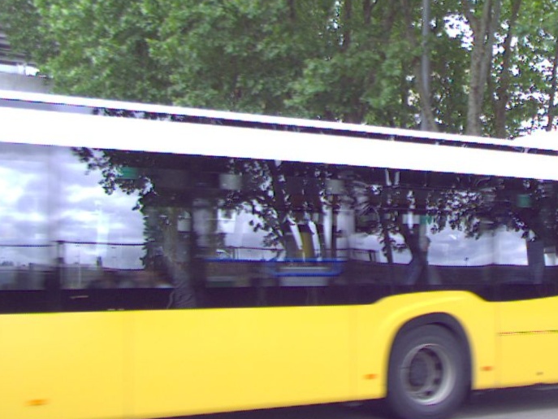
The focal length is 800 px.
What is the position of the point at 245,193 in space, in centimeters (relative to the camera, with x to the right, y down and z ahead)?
(-37, -19, 981)

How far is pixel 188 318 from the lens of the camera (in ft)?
22.7

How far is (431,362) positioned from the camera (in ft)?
26.8

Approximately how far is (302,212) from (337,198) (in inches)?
79.4

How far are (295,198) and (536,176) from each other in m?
2.98

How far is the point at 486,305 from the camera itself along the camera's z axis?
8.14 metres

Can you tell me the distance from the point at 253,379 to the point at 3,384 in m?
2.01

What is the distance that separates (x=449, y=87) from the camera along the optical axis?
111 ft

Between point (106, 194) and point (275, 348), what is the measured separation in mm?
3055

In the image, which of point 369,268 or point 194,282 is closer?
point 194,282

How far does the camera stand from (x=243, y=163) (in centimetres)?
726

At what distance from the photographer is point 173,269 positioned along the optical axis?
23.5 feet

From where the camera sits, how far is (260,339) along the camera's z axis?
282 inches

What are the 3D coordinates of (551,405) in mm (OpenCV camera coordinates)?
(2931, 2024, 8254)

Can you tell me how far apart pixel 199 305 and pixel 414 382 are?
8.20 ft

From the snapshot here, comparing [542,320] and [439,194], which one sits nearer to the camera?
[542,320]

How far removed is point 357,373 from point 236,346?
1227 millimetres

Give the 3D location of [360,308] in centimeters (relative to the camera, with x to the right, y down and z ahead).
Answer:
(78, 91, 758)

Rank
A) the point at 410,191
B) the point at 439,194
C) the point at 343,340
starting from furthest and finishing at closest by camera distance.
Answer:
the point at 439,194
the point at 410,191
the point at 343,340

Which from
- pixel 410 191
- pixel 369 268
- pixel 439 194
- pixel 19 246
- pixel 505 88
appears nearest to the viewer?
pixel 369 268

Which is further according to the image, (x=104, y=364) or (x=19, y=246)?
(x=19, y=246)

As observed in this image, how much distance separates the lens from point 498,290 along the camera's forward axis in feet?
26.9

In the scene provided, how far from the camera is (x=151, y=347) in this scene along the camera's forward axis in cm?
679
